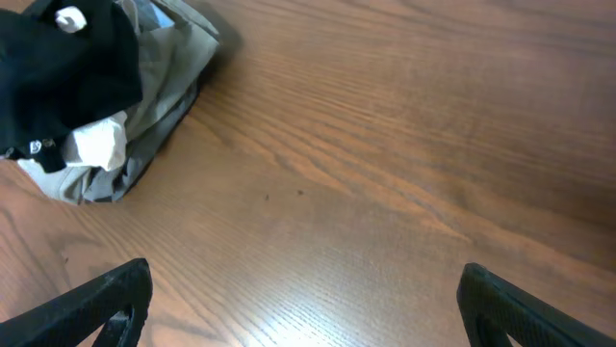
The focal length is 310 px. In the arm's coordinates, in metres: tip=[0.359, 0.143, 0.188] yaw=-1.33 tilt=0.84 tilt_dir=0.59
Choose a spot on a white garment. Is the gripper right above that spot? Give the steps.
White garment: at (94, 144)
Where the gripper would land: (389, 286)
Gap right in the image: about -0.296 m
Gap up in the image: about 0.147 m
Image right, in the arm's axes = (cos(yaw), sin(yaw)) = (cos(-1.33), sin(-1.33)) = (0.238, -0.971)
Image up, in the arm's axes = (-sin(yaw), cos(yaw)) = (0.971, 0.238)
Move = gap right * image right + gap up * image up = -0.296 * (0.238, -0.971) + 0.147 * (0.971, 0.238) = (0.072, 0.322) m
Target = tip + move = (0.359, 0.143) + (0.072, 0.322) = (0.431, 0.465) m
Length of the move = sqrt(0.072^2 + 0.322^2) = 0.330 m
Lined up (within 0.02 m)? 0.330 >= 0.02, so no
